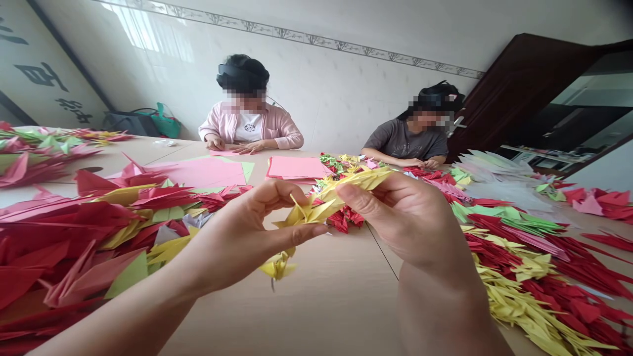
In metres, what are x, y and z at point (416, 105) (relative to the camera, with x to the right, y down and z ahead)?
(0.605, -0.557, 0.893)

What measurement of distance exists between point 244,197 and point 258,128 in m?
0.856

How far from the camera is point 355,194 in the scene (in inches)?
4.50

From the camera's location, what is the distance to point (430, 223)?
0.337 feet

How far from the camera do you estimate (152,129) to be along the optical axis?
147.3 cm

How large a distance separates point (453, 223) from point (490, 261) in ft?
1.379

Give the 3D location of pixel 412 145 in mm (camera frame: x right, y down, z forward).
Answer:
(677, -295, 1041)

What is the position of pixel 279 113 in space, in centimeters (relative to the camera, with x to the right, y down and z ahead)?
(-17.6, -48.4, 87.0)

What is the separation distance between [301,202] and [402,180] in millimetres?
86

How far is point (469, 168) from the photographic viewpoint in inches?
35.33

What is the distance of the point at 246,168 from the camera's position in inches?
24.69

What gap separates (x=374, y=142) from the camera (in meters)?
1.000

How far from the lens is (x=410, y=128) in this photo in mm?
958

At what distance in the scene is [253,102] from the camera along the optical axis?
2.460 feet

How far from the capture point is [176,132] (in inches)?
67.25
